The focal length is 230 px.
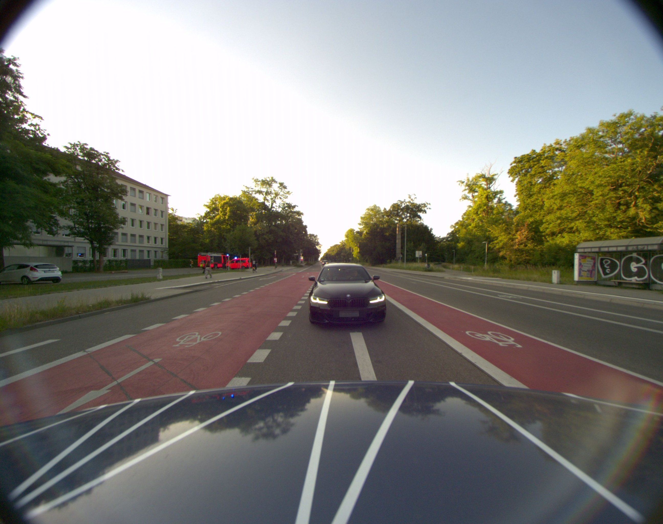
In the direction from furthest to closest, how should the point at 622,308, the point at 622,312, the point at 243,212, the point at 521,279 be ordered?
the point at 243,212 > the point at 521,279 > the point at 622,308 > the point at 622,312

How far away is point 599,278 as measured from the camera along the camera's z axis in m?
16.0

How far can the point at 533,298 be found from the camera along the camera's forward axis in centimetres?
1119

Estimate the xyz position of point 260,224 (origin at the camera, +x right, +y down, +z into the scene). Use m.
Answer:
(-15.71, -8.69, 50.80)

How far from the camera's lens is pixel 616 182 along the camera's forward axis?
77.1ft

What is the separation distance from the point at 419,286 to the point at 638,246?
1159 centimetres

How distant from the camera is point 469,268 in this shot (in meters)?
40.0

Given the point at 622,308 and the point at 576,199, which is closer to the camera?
the point at 622,308

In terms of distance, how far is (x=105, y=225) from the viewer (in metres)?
30.5

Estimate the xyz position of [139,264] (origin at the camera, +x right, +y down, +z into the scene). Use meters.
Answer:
(-33.43, -0.07, 40.29)

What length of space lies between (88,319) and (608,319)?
627 inches

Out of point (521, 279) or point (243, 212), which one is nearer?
point (521, 279)

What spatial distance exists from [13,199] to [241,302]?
17.7 m

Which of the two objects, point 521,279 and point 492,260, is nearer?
point 521,279

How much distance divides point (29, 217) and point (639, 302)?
3176 cm

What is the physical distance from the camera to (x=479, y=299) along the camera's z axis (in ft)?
34.0

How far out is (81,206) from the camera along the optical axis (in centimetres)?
2963

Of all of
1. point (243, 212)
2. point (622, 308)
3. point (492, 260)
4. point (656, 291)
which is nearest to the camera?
point (622, 308)

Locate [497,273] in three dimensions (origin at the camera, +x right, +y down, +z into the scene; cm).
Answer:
(1734, 95, 2458)

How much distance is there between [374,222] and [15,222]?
6772 centimetres

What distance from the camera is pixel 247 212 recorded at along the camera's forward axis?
59774 millimetres

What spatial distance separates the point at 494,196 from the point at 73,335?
2249 inches

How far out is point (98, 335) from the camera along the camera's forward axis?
5705 mm
